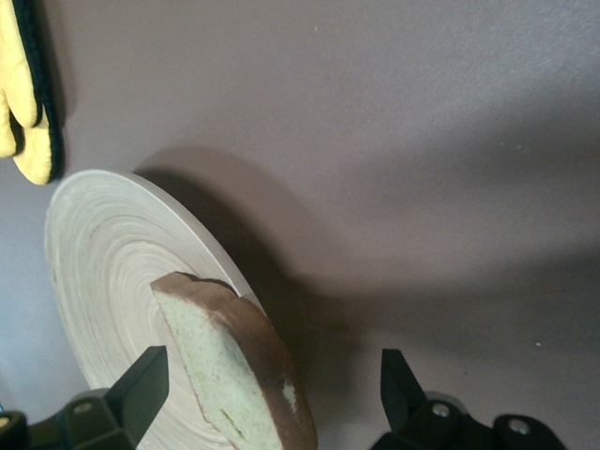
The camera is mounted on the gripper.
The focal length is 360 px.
1. Which direction, left or right, aligns the end effector with the bread?
Left, as far as I can tell.
